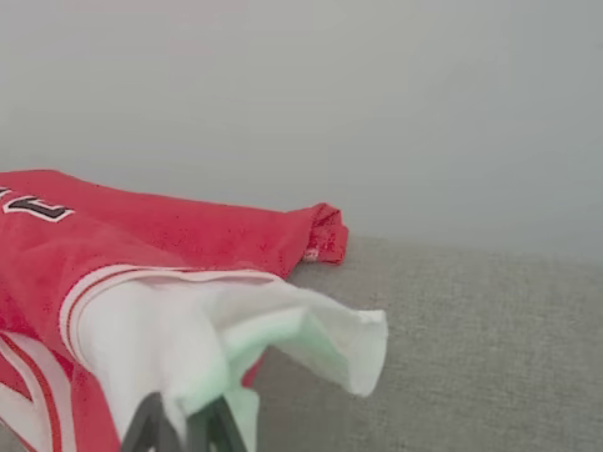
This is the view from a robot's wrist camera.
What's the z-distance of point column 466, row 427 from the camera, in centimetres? 26 cm.
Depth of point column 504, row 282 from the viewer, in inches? 13 in.
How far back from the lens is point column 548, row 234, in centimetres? 46 cm.
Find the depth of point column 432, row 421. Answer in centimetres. 26 cm.
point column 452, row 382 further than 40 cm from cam No.
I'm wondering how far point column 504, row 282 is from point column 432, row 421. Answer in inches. 3 in.
